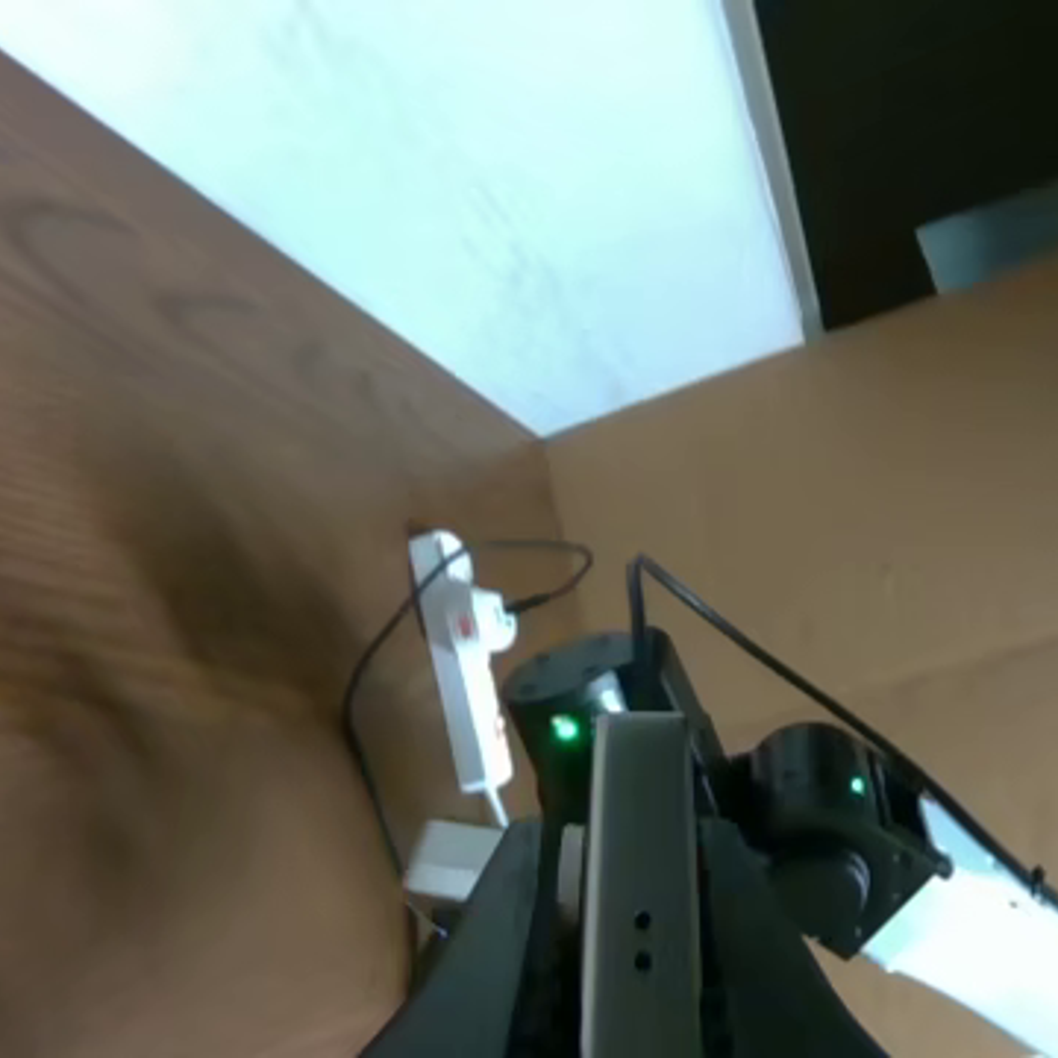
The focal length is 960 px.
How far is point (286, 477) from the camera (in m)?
0.640
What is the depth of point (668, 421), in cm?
117.8
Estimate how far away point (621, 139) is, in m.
0.711
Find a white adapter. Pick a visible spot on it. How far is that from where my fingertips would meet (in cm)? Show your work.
Where the fingertips would meet: pixel (641, 868), depth: about 9.5 cm
White adapter: pixel (471, 627), depth: about 75.6 cm
Ahead = object depth - fingertip depth = 75.6 - 9.5 = 66.1 cm
Right of the fingertips: about -14.1 cm
Down from the fingertips: about 4.3 cm
Distance = sqrt(ahead^2 + right^2 + down^2) = sqrt(66.1^2 + (-14.1)^2 + 4.3^2) = 67.7 cm
